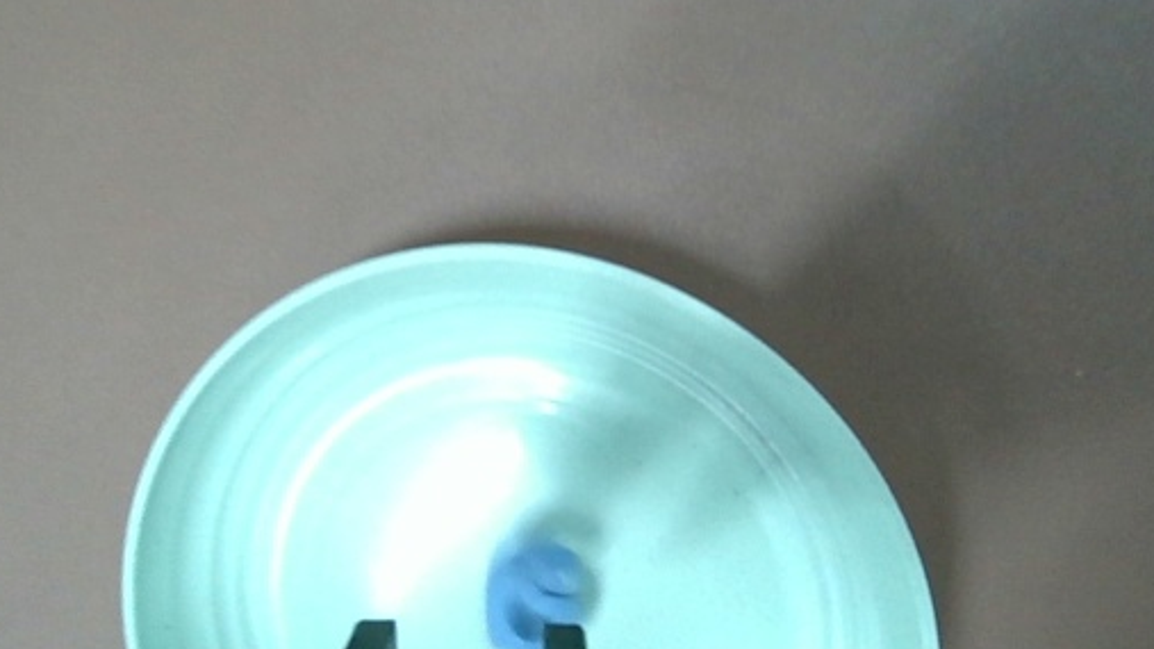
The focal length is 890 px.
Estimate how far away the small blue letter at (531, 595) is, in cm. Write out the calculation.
True span ~ 3.2 cm
Endpoints: (488, 630), (580, 556)
Span in the image = sqrt((580 - 488)**2 + (630 - 556)**2) = 118 px
Depth = focal length * true span / span in the image = 890 * 3.2 / 118 = 24.1 cm
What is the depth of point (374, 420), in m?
0.231
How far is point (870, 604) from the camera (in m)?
0.200
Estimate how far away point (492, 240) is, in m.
0.221
